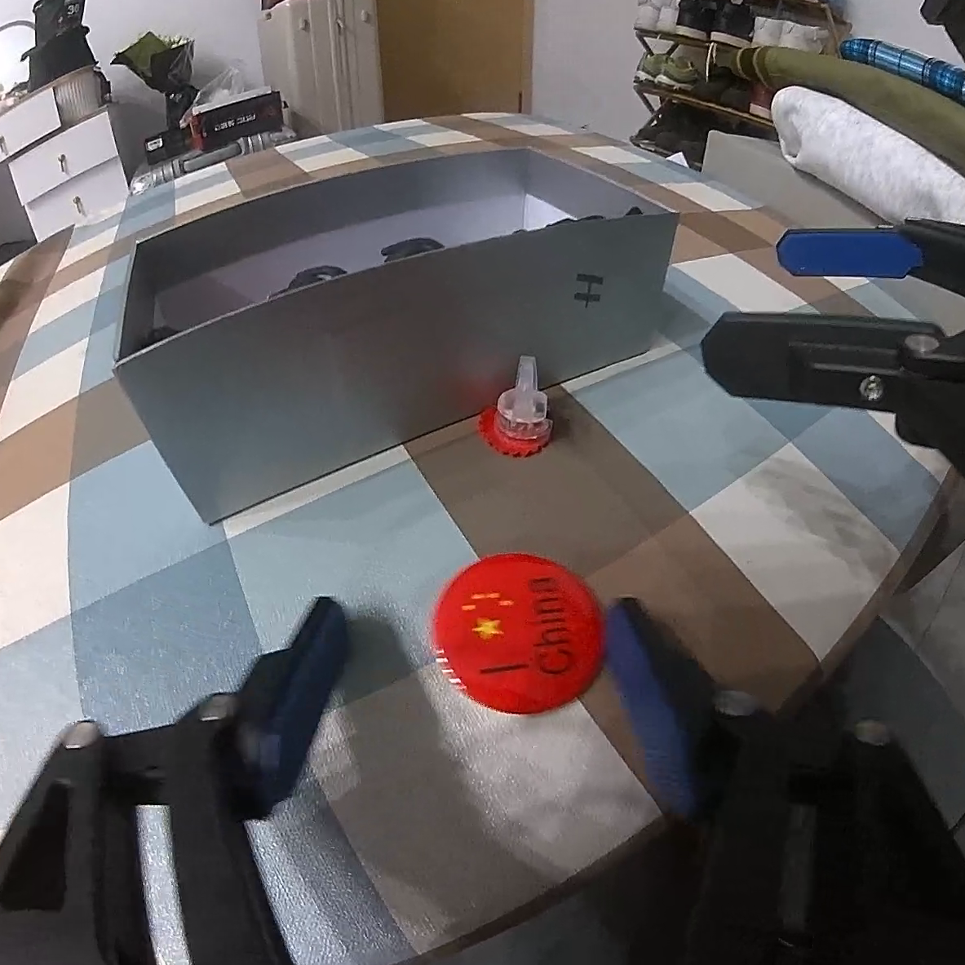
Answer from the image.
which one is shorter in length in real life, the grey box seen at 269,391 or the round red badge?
round red badge
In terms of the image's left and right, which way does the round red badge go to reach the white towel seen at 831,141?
right
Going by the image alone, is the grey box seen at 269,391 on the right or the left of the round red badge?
left
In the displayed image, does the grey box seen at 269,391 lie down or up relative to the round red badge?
up
